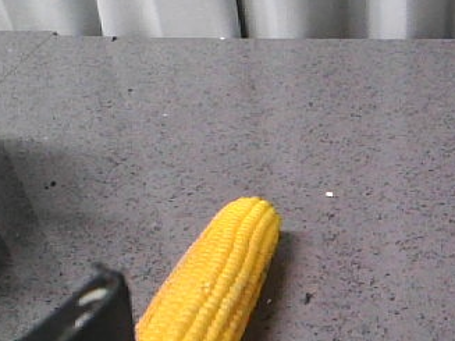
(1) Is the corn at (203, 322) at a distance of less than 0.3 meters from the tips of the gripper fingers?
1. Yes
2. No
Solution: 1. Yes
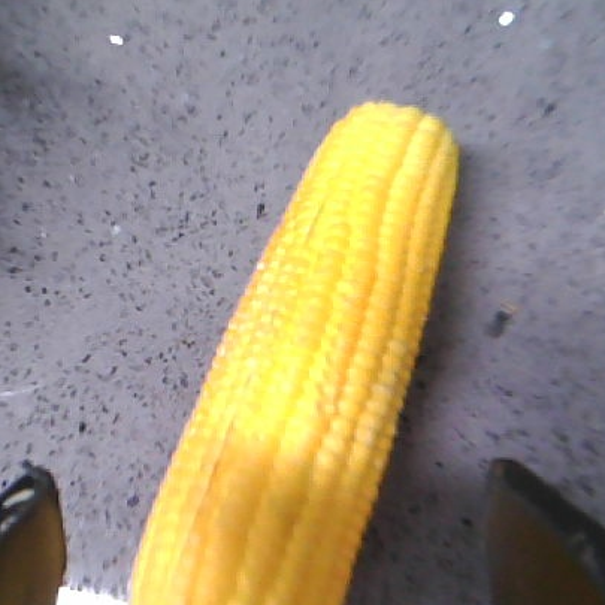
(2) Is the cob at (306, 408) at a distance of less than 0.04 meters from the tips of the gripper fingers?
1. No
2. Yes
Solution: 1. No
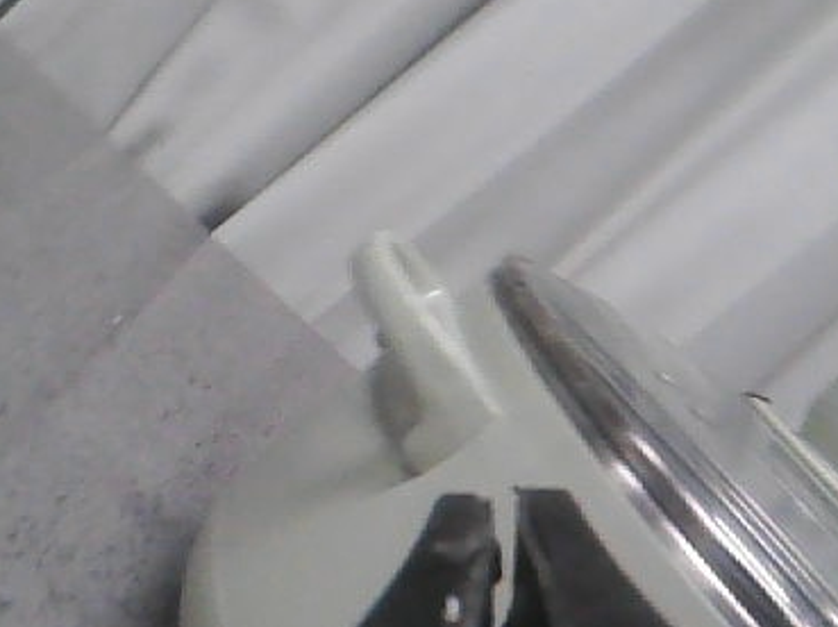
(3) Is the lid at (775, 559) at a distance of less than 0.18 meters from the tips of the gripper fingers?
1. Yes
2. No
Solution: 1. Yes
